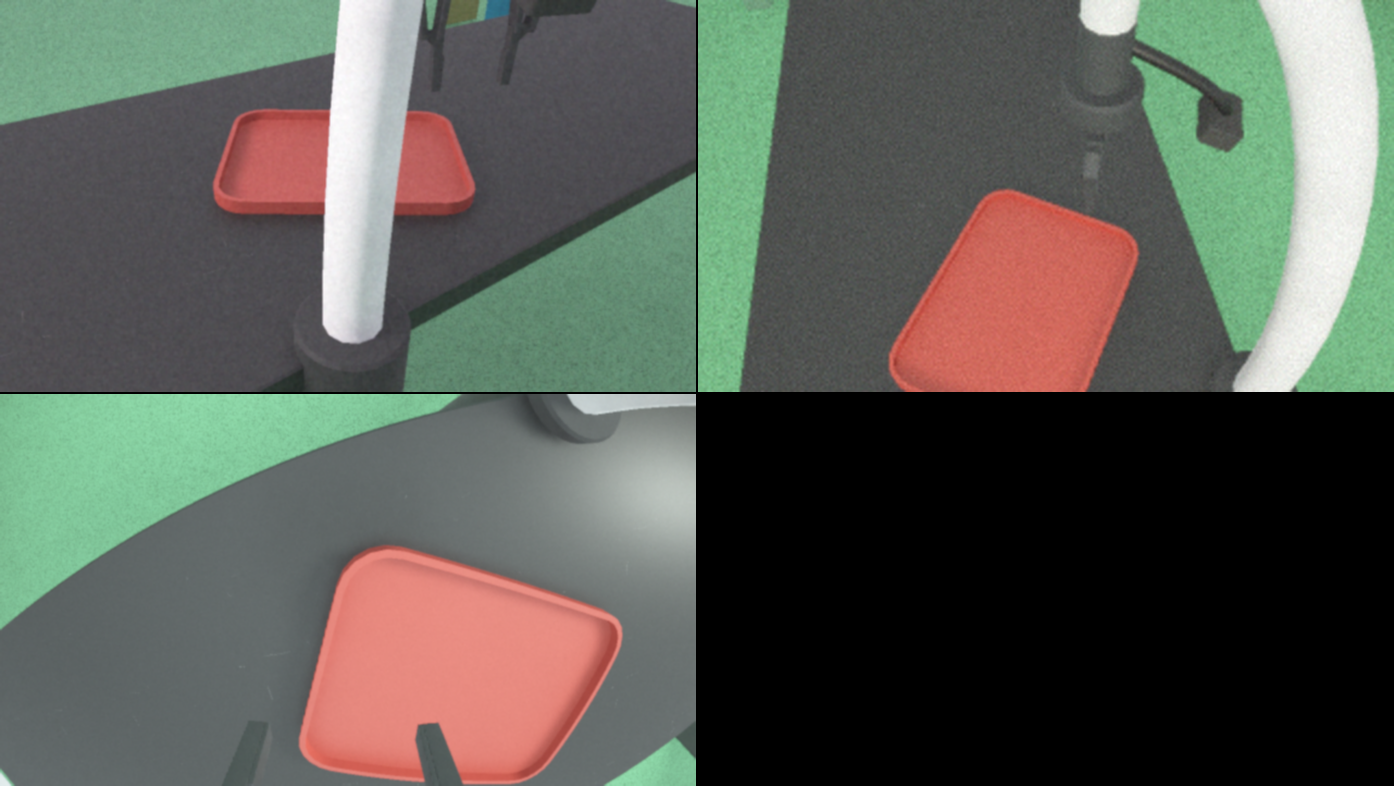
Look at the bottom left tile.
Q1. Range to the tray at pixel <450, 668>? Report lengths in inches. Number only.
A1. 10.0

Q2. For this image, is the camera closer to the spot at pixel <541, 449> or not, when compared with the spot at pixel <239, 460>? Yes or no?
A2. Yes

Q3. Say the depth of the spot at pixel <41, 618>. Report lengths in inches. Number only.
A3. 9.7

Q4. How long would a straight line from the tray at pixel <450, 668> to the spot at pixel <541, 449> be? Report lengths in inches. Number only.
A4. 7.4

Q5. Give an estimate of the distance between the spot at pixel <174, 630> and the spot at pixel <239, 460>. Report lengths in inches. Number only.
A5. 29.5

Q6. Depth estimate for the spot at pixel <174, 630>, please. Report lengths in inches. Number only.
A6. 9.7

